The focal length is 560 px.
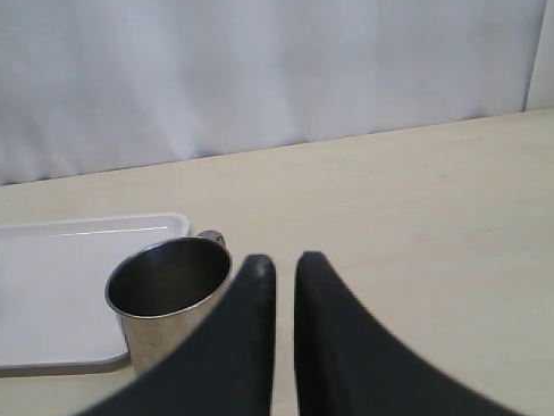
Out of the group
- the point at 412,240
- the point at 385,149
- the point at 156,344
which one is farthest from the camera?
the point at 385,149

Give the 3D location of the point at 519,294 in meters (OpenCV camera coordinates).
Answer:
(0.181, 0.064, 0.430)

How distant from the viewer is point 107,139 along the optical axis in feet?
2.326

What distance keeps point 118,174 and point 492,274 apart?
0.466m

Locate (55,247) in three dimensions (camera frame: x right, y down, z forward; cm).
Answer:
(-22.8, 4.0, 57.8)

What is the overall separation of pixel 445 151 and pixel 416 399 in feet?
2.027

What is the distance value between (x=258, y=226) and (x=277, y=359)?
17.9 cm

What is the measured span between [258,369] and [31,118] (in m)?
0.699

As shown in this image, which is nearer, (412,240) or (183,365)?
(183,365)

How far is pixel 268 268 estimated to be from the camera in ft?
0.360

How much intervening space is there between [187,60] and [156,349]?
40.7 centimetres

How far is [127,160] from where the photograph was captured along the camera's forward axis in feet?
2.388

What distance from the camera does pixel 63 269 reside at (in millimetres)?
538

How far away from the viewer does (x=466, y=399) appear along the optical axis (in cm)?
6.6

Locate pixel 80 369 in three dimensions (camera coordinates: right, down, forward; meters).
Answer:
(-0.144, 0.117, 0.418)

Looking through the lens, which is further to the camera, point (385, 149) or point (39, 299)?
point (385, 149)

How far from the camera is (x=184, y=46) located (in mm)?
649

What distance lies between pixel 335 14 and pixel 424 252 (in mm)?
308

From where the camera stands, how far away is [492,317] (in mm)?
414

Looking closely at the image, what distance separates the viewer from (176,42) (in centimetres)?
64.6

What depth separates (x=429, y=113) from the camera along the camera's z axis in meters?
0.718

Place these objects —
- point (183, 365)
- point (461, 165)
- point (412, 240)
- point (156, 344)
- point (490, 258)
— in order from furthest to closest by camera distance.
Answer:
point (461, 165) → point (412, 240) → point (490, 258) → point (156, 344) → point (183, 365)

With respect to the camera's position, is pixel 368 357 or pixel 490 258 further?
pixel 490 258
